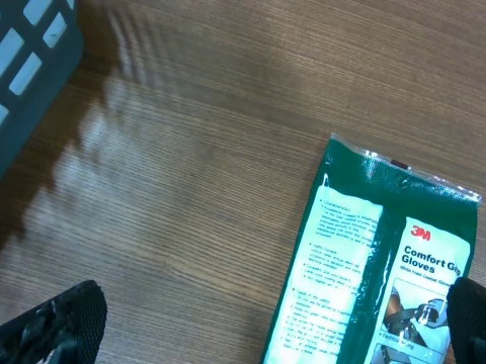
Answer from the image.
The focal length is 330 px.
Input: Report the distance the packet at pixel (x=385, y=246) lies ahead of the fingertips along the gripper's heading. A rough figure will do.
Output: Around 0.13m
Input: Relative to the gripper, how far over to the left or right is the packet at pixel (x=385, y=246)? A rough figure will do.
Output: Right by 0.08m
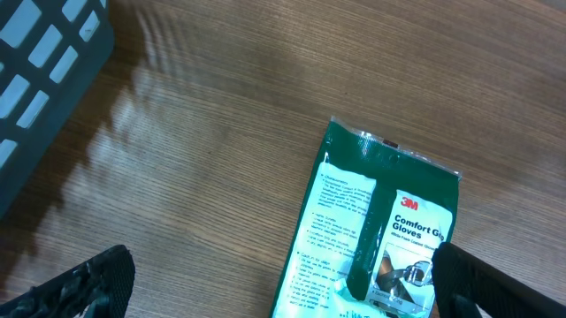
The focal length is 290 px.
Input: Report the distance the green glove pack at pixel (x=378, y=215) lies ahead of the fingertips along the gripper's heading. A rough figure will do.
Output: Around 0.12m
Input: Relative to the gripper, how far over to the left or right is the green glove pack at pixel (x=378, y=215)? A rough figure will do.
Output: Right by 0.08m
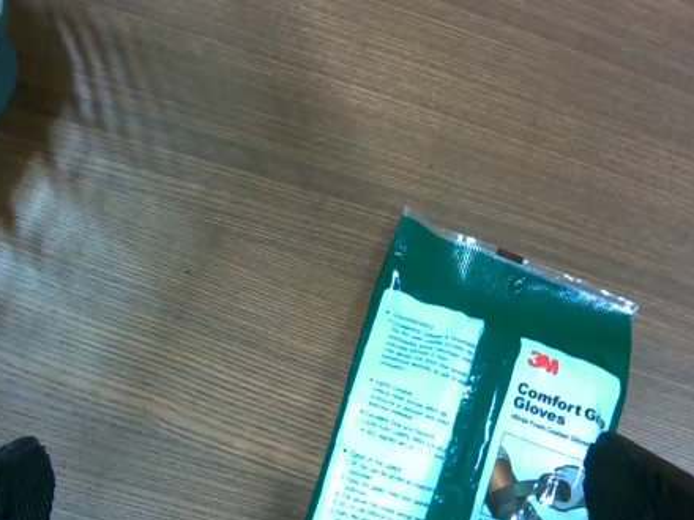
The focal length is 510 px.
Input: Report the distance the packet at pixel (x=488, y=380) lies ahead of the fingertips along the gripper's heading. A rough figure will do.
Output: Around 0.13m
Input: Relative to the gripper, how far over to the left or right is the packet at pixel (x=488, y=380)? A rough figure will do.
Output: Right by 0.08m
